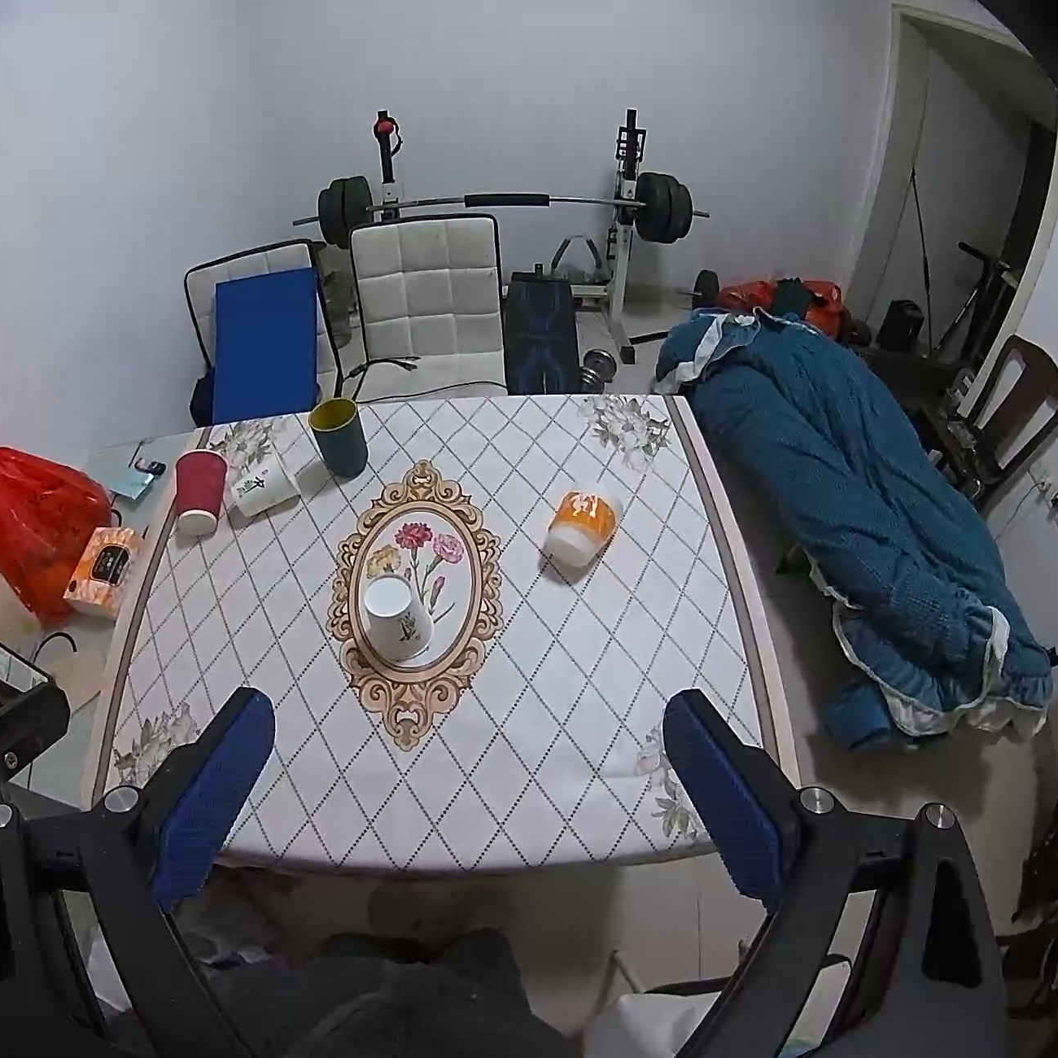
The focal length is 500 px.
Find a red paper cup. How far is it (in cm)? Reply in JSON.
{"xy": [199, 492], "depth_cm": 72.8}
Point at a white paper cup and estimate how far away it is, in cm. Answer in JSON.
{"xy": [263, 486], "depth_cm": 72.3}
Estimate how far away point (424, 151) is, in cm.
154.8
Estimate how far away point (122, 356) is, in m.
0.84
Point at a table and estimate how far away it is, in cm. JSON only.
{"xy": [552, 717], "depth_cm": 54.5}
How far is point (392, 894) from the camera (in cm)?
100.3
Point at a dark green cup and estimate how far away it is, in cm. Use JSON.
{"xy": [340, 437], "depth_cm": 69.9}
